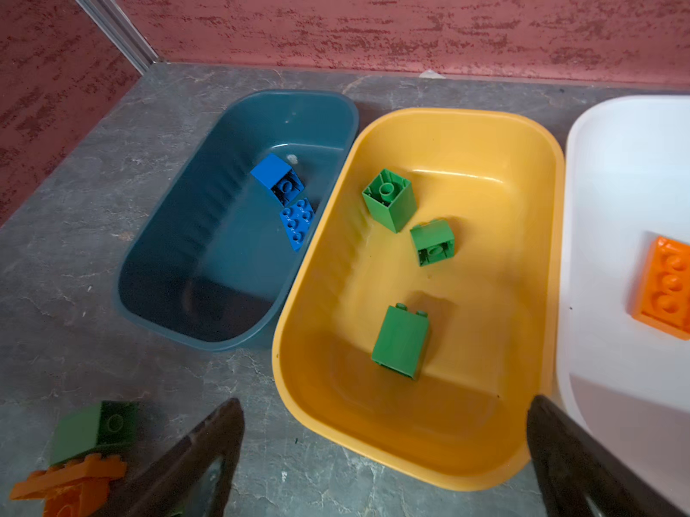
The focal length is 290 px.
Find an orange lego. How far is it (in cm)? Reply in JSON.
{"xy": [674, 278], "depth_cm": 20.4}
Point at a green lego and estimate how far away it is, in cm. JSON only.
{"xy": [390, 194], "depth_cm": 24.9}
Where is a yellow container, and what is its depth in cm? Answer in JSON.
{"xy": [441, 426], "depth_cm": 20.3}
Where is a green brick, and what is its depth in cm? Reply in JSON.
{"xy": [99, 429], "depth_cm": 22.5}
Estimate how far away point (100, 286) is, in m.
0.327
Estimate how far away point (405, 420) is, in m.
0.208
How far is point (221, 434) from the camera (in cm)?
8.5
